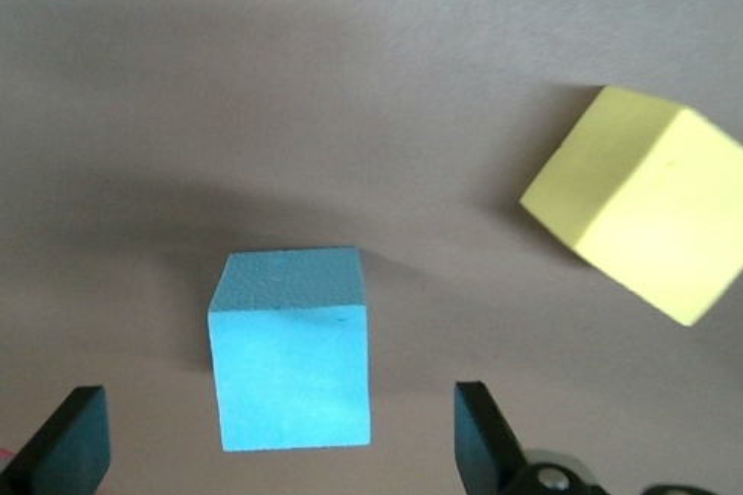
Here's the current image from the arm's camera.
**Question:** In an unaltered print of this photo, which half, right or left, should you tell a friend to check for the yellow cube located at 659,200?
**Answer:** right

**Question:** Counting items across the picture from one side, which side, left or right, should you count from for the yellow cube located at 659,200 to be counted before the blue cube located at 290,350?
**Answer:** right

